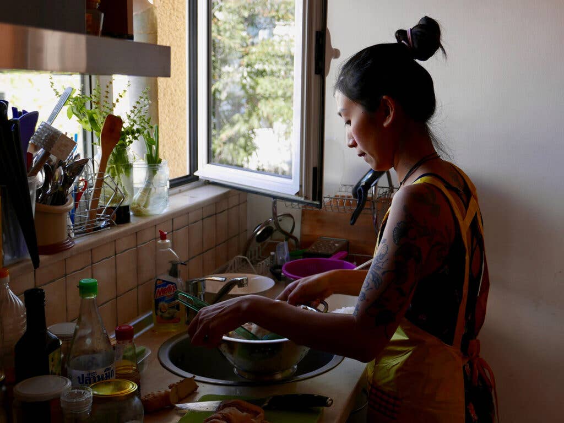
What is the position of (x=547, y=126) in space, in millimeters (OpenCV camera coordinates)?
(916, -291, 2100)

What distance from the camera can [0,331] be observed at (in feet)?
3.47

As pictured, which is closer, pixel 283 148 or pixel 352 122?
pixel 352 122

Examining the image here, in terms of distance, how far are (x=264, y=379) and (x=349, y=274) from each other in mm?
364

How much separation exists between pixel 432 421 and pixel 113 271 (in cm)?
84

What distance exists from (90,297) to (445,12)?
165 cm

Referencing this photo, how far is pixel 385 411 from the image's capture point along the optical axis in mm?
1286

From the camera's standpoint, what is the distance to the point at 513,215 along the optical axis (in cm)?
218

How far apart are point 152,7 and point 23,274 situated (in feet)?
3.38

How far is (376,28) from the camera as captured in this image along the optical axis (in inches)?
88.3

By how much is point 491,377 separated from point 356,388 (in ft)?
1.06

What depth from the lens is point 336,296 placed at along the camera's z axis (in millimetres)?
1918

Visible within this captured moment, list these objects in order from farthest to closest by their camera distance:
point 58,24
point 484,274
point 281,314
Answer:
point 484,274, point 281,314, point 58,24

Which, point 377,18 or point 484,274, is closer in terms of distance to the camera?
point 484,274

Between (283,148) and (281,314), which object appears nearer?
(281,314)

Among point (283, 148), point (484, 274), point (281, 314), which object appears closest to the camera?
point (281, 314)

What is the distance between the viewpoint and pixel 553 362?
2203 millimetres

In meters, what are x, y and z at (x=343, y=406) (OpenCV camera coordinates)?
(0.12, 0.39, 1.24)

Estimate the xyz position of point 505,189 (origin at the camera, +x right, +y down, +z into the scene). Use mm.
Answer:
(799, -80, 2174)

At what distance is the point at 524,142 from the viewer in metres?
2.13

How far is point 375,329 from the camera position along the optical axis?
1.08 metres

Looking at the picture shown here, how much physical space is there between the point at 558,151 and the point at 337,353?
1383mm

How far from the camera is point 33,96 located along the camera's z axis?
166 cm
